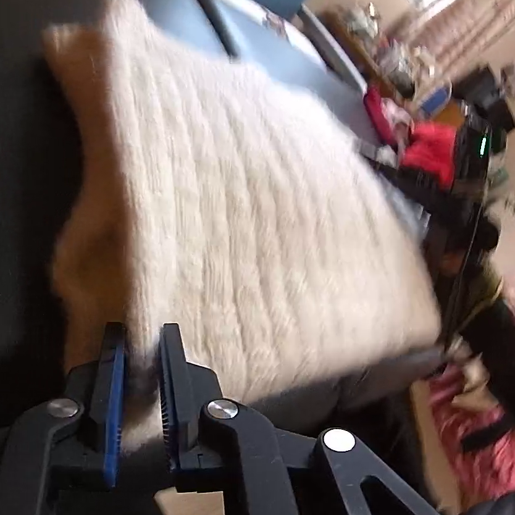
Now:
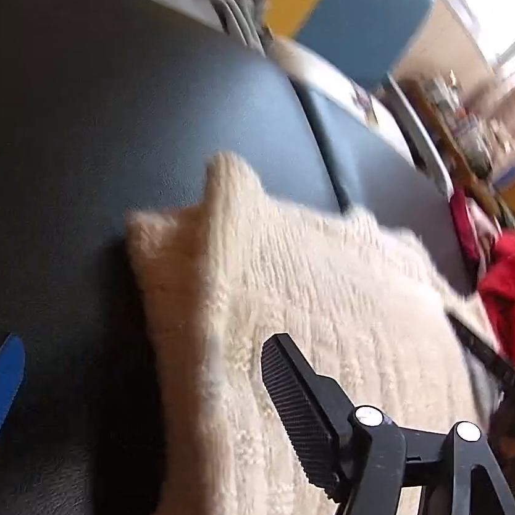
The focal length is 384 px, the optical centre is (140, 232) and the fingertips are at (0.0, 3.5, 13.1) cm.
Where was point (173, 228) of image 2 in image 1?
[76, 28]
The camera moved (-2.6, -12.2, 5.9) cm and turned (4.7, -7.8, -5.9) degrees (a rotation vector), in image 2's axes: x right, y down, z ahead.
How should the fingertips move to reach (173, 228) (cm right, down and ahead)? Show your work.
In image 1: (76, 28)
Lens distortion: too large to triangulate
Depth ≈ 18.0 cm
Right of the camera = (x - centre x) × depth / focal length = (173 - 140) × 18.0 / 384 = 1.5 cm
Down from the camera = (y - centre y) × depth / focal length = (228 - 232) × 18.0 / 384 = -0.2 cm
Offset = (right, down, depth) - fingertips = (1.5, -0.2, 18.0) - (0.0, 3.5, 13.1) = (1.5, -3.7, 4.9) cm
Between the fingers? no
